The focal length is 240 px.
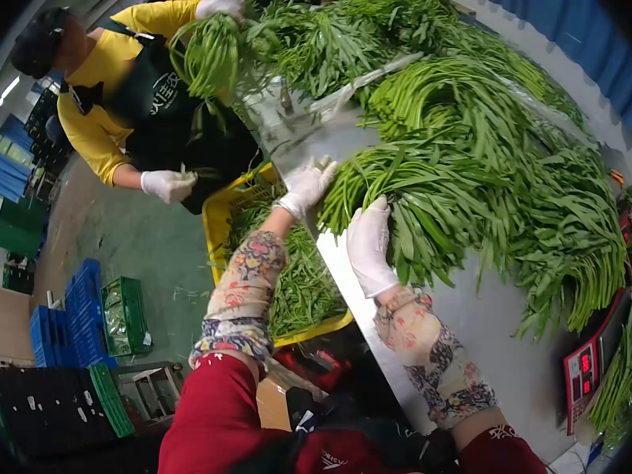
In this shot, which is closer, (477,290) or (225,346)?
(225,346)

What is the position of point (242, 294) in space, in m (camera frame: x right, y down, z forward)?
(-0.092, 0.072, 0.290)

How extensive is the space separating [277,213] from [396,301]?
23.2 centimetres

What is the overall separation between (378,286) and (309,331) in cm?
42.1

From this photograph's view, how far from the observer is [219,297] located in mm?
279

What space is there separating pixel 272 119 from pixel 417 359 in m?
0.650

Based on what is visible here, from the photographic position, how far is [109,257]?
1597 millimetres

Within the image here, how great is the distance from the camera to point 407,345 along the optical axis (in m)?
0.276

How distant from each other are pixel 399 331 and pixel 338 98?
0.540m

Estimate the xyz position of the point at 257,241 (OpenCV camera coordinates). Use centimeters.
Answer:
(-8.3, 0.7, 33.8)

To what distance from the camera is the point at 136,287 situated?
1461 millimetres

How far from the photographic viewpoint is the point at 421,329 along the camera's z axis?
0.269 metres

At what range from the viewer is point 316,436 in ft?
0.686

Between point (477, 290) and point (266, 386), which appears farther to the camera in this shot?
point (266, 386)

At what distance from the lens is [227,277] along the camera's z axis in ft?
0.989

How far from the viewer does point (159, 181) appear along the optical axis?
1.445ft

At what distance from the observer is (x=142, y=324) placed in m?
1.432

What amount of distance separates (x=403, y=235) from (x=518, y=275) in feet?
0.982

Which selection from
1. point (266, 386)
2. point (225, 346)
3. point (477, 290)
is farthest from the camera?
point (266, 386)

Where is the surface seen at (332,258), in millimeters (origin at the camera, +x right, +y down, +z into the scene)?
(32, 43, 480)

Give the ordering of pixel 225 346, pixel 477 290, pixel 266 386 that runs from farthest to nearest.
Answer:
pixel 266 386, pixel 477 290, pixel 225 346

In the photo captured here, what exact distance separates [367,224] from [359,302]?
0.586 feet
